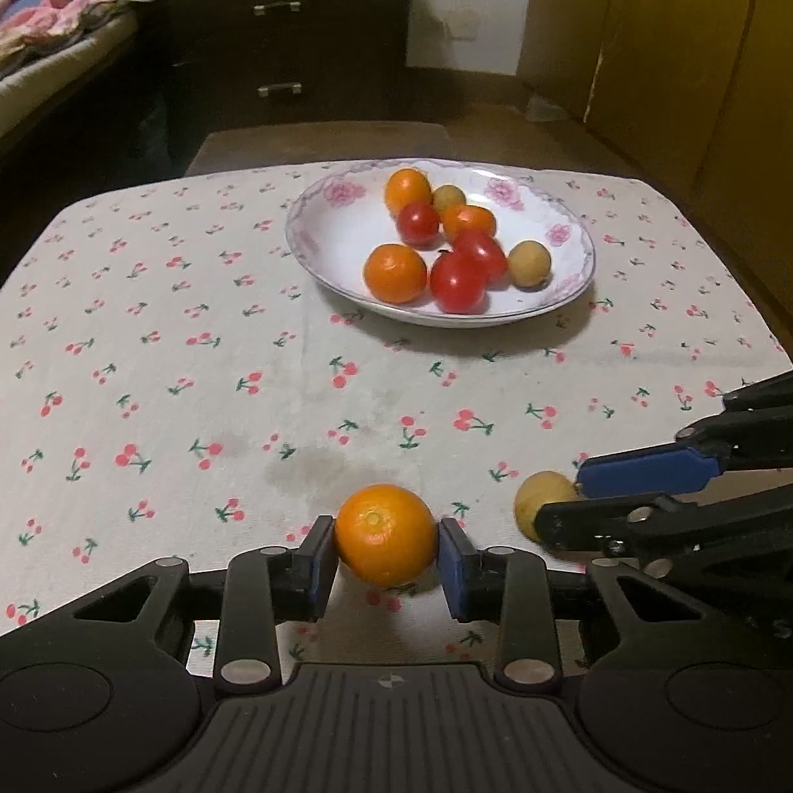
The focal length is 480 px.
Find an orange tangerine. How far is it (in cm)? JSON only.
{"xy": [384, 534], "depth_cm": 13.5}
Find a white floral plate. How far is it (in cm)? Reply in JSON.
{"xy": [327, 229], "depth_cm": 28.5}
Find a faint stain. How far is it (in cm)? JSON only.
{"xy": [314, 468], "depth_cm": 20.4}
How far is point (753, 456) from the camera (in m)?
0.132
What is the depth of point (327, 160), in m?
0.411
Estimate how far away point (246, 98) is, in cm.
83.9
